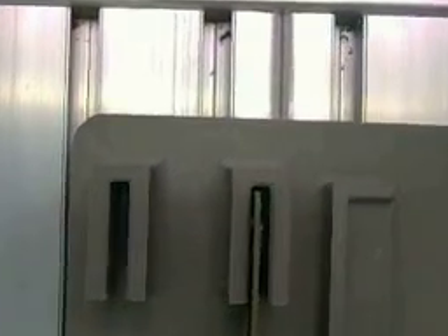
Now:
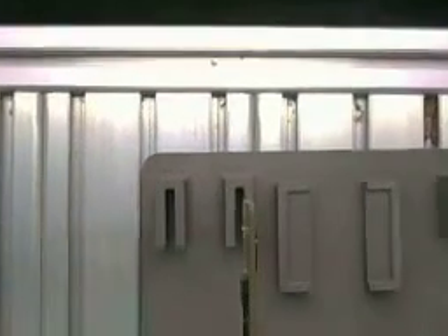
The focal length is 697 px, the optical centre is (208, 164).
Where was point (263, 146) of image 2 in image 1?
[297, 110]
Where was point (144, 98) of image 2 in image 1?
[78, 20]
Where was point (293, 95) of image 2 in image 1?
[353, 19]
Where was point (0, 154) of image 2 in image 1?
out of view
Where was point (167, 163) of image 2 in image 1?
[118, 134]
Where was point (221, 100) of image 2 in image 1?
[222, 27]
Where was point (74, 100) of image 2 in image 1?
out of view
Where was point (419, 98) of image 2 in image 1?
out of view
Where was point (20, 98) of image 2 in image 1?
out of view
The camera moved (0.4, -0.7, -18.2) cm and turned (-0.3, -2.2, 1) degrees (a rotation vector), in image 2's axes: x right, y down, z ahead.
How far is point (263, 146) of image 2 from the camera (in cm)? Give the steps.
Match in image 1: (297, 110)
Lens distortion: small
Without the rotation = (297, 110) rotated by (0.3, 2.2, -1) degrees = (323, 104)
Disparity in x = 323 - 263 = 60 px
Pixels from centre = 323 - 208 = 115 px
Depth = (focal length * move right - pixels from centre * move ahead) / disparity = (697 * 0.4 - 115 * (-18.2)) / 60 = (278.8 - (-2093)) / 60 = 2371.8 / 60 = 39.5 cm
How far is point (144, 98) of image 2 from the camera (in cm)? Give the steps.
Match in image 1: (78, 20)
Lens distortion: small
Without the rotation = (78, 20) rotated by (0.3, 2.2, -1) degrees = (103, 19)
Disparity in y = 19 - 98 = -79 px
Pixels from centre = 19 - 164 = -145 px
Depth = (focal length * move down - pixels from centre * move ahead) / disparity = (697 * (-0.7) - (-145) * (-18.2)) / (-79) = (-487.9 - 2639) / (-79) = -3126.9 / (-79) = 39.6 cm
